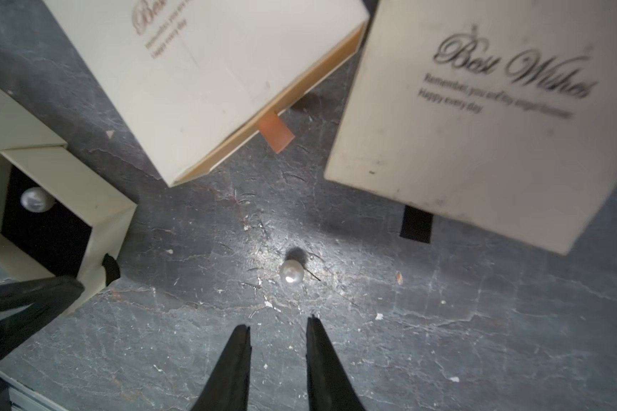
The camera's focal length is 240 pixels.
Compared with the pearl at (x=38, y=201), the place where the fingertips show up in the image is lower.
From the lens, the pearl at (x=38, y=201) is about 13.5 cm away.
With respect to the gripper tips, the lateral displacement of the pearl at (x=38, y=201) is 13.4 cm left.
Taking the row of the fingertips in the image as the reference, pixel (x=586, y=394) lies below it.
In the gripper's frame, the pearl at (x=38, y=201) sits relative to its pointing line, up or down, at 3.0 cm up.
